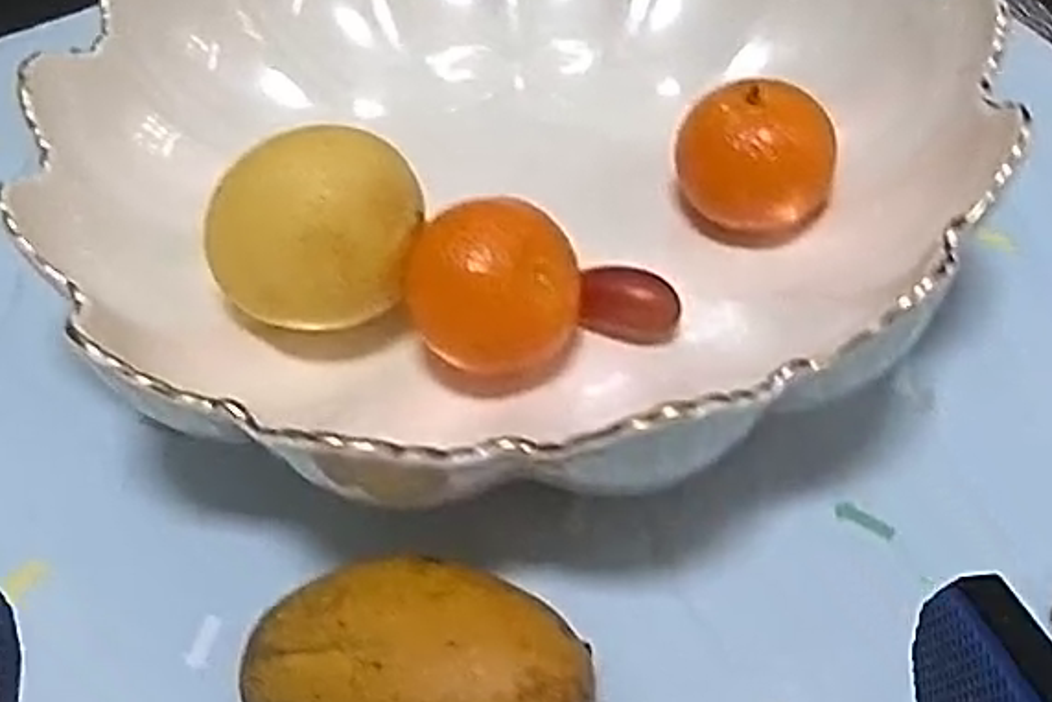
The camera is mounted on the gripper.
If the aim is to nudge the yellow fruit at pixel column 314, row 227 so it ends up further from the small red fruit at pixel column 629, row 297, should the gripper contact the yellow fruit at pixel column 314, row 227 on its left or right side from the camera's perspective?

Right.

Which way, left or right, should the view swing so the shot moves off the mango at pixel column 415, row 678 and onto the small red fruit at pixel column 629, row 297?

Right.

